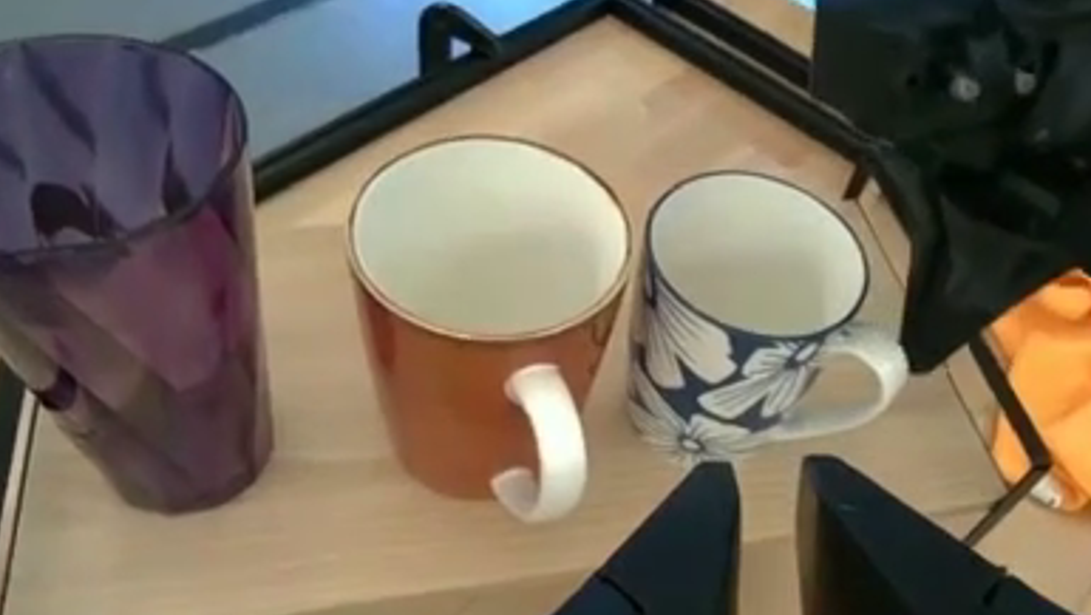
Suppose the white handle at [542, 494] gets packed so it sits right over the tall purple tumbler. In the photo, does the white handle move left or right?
left
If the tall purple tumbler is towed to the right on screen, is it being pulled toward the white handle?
yes
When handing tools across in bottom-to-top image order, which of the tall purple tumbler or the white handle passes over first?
the white handle
